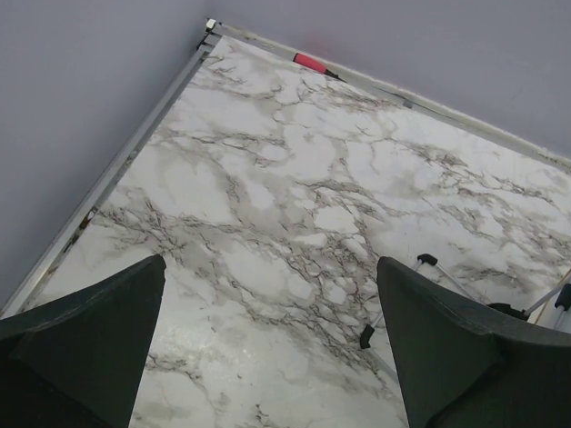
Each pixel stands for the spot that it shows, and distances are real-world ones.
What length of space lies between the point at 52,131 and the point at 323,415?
39.3cm

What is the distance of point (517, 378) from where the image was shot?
2.36 inches

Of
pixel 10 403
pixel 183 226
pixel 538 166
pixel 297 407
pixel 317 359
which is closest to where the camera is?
pixel 10 403

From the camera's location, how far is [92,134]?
16.50 inches

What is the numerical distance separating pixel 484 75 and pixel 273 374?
1.724 ft

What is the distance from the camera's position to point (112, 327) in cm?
10.3

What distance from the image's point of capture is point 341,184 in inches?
19.13

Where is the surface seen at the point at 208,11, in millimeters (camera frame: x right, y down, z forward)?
(-130, -344, 606)

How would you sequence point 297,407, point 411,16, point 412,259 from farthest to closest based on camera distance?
point 411,16 → point 412,259 → point 297,407

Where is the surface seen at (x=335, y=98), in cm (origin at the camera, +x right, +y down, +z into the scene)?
(7.9, -18.1, 56.1)

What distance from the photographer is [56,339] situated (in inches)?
3.07

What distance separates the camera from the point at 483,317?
0.084 m

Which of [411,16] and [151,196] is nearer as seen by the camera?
[151,196]

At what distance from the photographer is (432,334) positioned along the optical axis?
9.4 centimetres

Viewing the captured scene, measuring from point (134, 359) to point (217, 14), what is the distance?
24.79 inches

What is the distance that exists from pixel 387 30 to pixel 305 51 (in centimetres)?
14.1

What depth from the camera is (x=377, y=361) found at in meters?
0.386

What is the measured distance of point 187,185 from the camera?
1.456ft

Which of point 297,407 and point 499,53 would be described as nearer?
point 297,407

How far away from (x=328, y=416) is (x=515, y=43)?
538 millimetres

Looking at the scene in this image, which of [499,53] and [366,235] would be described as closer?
[366,235]

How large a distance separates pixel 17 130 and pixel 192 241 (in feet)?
0.635

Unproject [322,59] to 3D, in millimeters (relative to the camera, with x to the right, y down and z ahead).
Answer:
(62, -261, 604)
